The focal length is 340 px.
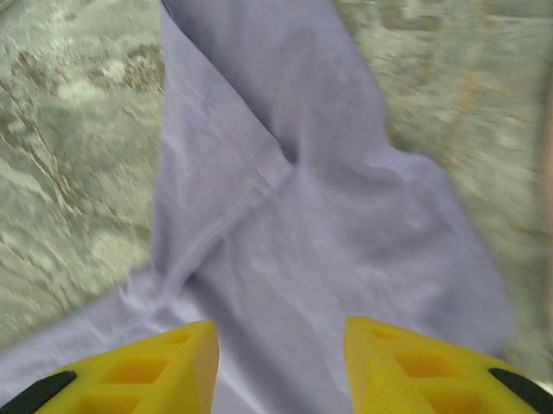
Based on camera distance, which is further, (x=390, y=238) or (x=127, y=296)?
(x=127, y=296)

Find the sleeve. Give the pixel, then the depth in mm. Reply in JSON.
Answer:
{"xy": [216, 155], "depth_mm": 187}

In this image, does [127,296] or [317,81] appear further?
[127,296]

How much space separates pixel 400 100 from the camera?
0.154m

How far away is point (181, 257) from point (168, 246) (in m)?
0.011

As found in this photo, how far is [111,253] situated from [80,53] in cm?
12.8

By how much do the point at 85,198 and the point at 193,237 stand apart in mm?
84

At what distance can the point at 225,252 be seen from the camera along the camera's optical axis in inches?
7.59

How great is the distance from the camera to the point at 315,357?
0.183 metres

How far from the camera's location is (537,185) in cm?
14.1

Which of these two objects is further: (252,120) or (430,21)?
(252,120)

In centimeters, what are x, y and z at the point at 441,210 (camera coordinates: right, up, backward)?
(7.5, -0.2, -15.4)

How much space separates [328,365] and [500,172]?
0.127m

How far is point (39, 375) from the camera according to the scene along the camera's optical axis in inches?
10.18

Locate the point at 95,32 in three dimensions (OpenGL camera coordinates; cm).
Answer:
(-11.1, 10.7, -20.3)

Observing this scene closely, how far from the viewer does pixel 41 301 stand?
0.812 ft

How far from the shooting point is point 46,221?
236 millimetres

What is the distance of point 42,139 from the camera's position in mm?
228
